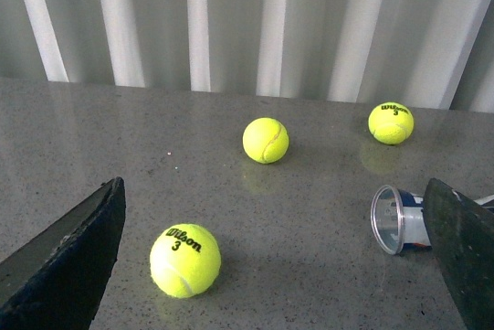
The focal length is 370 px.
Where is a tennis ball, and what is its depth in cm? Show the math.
Location: (184, 258)
Edge pixels: (185, 224), (185, 297)
Size in pixels = 297 - 224 = 73 px
True size: about 6.5 cm
Depth = focal length * true size / size in pixels = 370 * 6.5 / 73 = 32.9 cm
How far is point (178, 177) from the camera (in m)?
0.50
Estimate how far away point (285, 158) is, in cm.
55.4
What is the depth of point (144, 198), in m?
0.47
